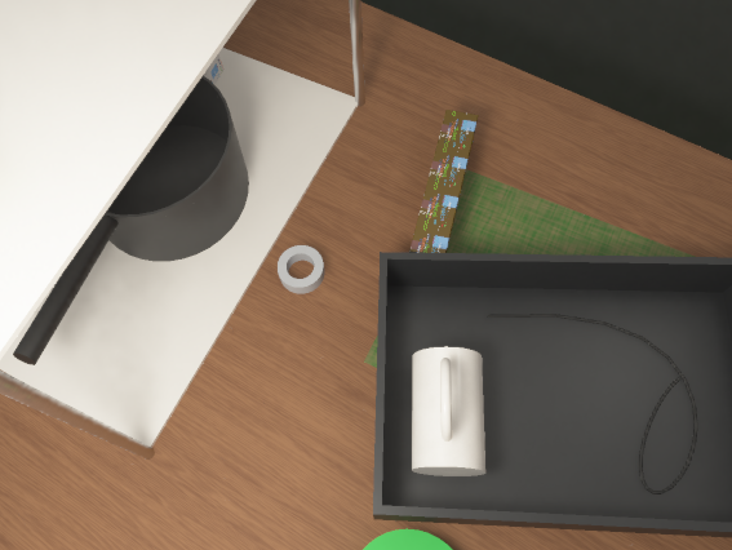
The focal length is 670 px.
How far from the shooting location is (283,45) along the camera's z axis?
91.5 cm

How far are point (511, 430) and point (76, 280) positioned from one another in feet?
1.51

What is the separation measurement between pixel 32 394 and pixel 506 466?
1.484 ft

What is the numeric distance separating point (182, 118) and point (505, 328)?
0.47 metres

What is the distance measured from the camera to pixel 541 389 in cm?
71.5

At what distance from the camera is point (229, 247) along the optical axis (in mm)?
789

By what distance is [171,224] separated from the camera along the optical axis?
70.7 centimetres

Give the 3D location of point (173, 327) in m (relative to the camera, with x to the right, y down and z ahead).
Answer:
(-0.218, 0.059, 0.750)

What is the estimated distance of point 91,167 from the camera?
46.6 centimetres

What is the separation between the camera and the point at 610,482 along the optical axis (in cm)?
67.7

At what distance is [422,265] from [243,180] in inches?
9.40

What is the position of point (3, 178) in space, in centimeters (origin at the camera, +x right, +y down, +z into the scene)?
(-25.7, -6.8, 46.4)

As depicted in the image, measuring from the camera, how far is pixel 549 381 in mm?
719

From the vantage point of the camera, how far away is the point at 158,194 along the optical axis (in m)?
0.82

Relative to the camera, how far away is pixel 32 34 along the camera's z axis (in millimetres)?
517

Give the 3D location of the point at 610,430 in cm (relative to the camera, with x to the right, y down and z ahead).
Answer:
(24.8, 15.9, 69.7)
